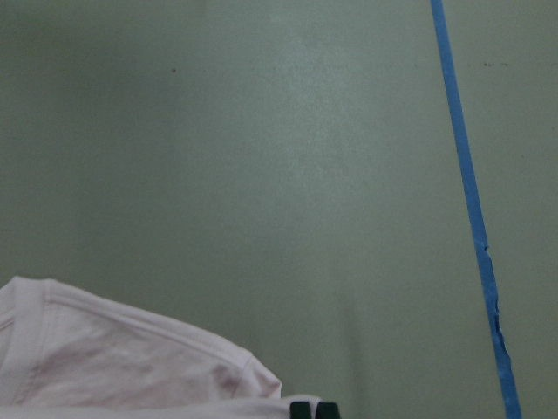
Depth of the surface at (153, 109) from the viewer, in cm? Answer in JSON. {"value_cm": 29.5}
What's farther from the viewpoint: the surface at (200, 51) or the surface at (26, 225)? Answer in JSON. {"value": "surface at (200, 51)"}
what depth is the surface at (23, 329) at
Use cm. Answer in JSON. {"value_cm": 24.7}
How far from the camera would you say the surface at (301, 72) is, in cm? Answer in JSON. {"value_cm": 31.2}
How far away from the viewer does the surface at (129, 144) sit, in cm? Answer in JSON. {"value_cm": 28.6}
